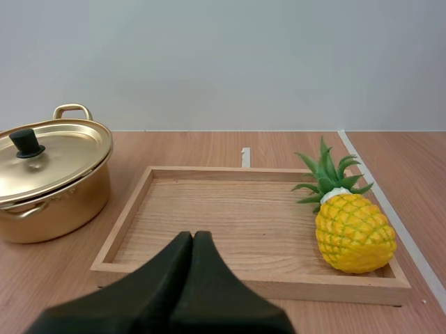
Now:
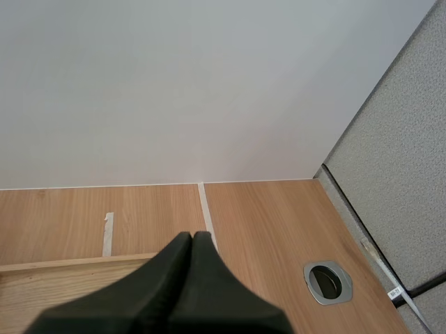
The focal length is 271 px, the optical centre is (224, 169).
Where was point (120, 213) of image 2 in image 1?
[256, 149]
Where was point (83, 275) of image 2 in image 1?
[225, 185]
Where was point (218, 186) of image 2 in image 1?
[363, 134]
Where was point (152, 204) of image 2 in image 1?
[289, 144]
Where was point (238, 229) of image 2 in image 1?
[399, 168]
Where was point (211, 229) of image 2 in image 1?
[363, 165]
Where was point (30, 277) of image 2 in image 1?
[176, 181]
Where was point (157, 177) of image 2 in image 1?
[293, 120]
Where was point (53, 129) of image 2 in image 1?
[204, 54]
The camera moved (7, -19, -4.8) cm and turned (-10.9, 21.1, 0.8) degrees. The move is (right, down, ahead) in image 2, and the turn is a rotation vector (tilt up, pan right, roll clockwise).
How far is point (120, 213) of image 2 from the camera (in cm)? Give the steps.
Match in image 1: (256, 149)
Lens distortion: small
Without the rotation = (256, 149) rotated by (10.9, -21.1, -0.8) degrees = (153, 94)
Parallax in y = 94 − 213 = -119 px
Pixels from centre = 94 − 169 = -75 px
Depth = (focal length × move down − pixels from centre × move ahead) ÷ parallax = (271 × (-19) − (-75) × (-4.8)) ÷ (-119) = (-5149 − 360) ÷ (-119) = -5509 ÷ (-119) = 46.3 cm
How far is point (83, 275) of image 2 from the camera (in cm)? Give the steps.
Match in image 1: (225, 185)
Lens distortion: small
Without the rotation = (225, 185) rotated by (10.9, -21.1, -0.8) degrees = (120, 133)
Parallax in y = 133 − 275 = -142 px
Pixels from centre = 133 − 169 = -36 px
Depth = (focal length × move down − pixels from centre × move ahead) ÷ parallax = (271 × (-19) − (-36) × (-4.8)) ÷ (-142) = (-5149 − 172.8) ÷ (-142) = -5321.8 ÷ (-142) = 37.5 cm
